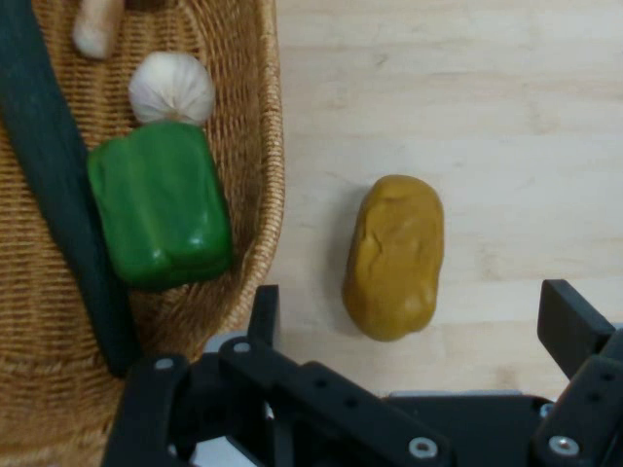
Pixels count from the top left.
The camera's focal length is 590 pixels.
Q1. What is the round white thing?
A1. A garlic bulb

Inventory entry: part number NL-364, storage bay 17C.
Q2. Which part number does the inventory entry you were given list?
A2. The inventory entry lists part number NL-364.

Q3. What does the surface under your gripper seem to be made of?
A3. It seems to be made of light-coloured wood.

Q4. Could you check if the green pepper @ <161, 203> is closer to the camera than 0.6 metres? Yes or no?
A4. yes

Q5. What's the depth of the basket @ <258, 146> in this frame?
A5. roughly 0.326 metres

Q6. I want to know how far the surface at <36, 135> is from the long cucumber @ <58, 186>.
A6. roughly 0.031 metres

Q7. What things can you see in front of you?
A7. Basket, green pepper, garlic, cucumber, potato, gripper

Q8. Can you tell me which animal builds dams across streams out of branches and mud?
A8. Beavers build dams out of branches and mud.

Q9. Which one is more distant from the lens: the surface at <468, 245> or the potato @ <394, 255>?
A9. the surface at <468, 245>

